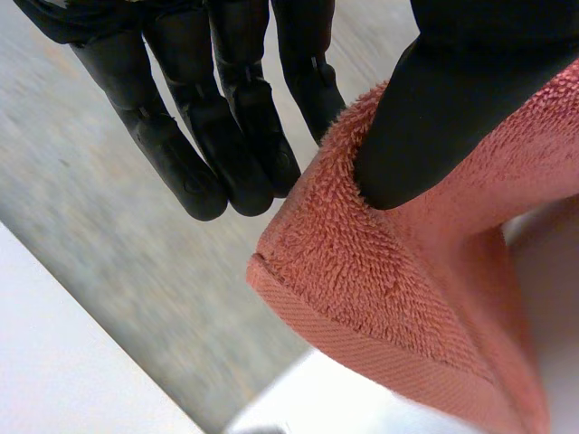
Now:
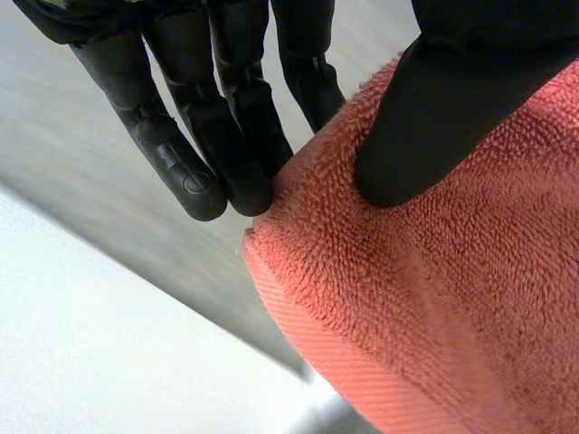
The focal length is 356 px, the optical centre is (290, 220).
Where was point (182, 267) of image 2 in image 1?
[137, 313]
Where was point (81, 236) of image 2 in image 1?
[48, 257]
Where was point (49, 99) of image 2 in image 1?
[67, 126]
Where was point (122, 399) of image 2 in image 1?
out of view
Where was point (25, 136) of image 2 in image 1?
[34, 153]
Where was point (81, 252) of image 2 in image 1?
[41, 272]
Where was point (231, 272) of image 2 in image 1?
[185, 332]
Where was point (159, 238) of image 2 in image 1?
[124, 277]
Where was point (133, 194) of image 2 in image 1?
[112, 228]
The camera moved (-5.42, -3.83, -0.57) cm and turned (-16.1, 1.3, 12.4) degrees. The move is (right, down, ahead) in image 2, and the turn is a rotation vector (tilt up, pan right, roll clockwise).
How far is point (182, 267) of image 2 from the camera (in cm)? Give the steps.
Match in image 1: (137, 313)
Lens distortion: small
Without the rotation = (137, 313) rotated by (16.1, -1.3, -12.4) degrees = (147, 242)
Disparity in x = 147 − 182 = -35 px
Pixels from centre = 147 − 290 = -143 px
Depth = (focal length × move right − pixels from centre × move ahead) / disparity = (356 × (-5.42) − (-143) × (-0.57)) / (-35) = (-1929.52 − 81.51) / (-35) = -2011.03 / (-35) = 57.5 cm
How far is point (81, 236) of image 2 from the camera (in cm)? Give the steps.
Match in image 1: (48, 257)
Lens distortion: small
Without the rotation = (48, 257) rotated by (16.1, -1.3, -12.4) degrees = (42, 210)
Disparity in x = 42 − 81 = -39 px
Pixels from centre = 42 − 290 = -248 px
Depth = (focal length × move right − pixels from centre × move ahead) / disparity = (356 × (-5.42) − (-248) × (-0.57)) / (-39) = (-1929.52 − 141.36) / (-39) = -2070.88 / (-39) = 53.1 cm
